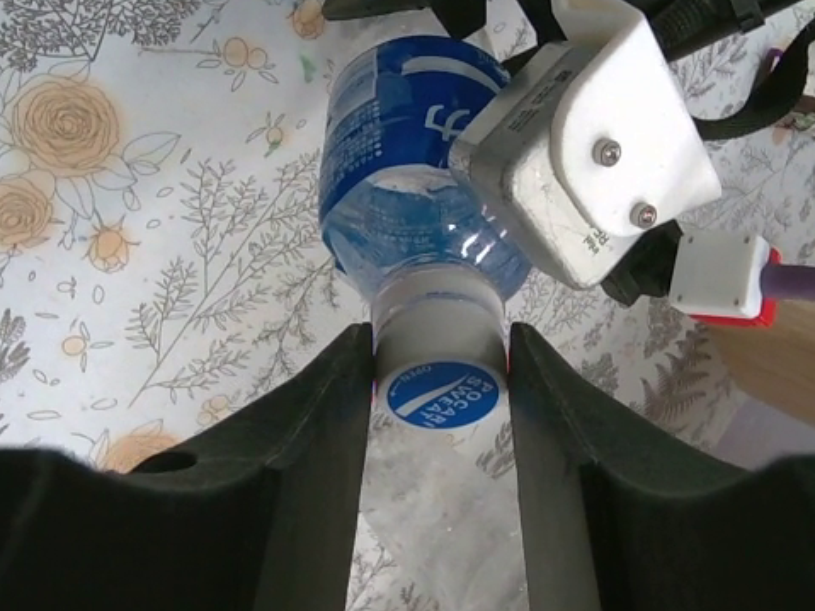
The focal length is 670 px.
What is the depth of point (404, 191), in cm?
15.9
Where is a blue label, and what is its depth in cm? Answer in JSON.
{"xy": [436, 395], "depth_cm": 13.9}
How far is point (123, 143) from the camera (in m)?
0.288
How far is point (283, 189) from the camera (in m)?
0.334
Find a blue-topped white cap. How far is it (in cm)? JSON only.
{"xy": [439, 315], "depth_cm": 13.9}
